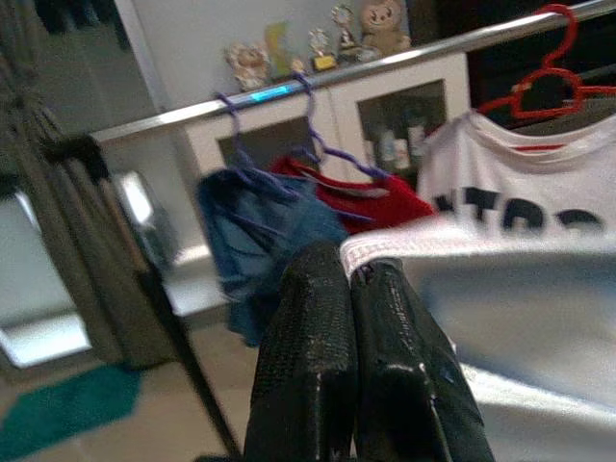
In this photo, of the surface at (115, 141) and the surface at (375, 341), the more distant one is the surface at (115, 141).
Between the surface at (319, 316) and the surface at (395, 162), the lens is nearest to the surface at (319, 316).
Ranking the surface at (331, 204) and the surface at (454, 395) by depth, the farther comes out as the surface at (331, 204).
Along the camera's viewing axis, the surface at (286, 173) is 497 millimeters out.
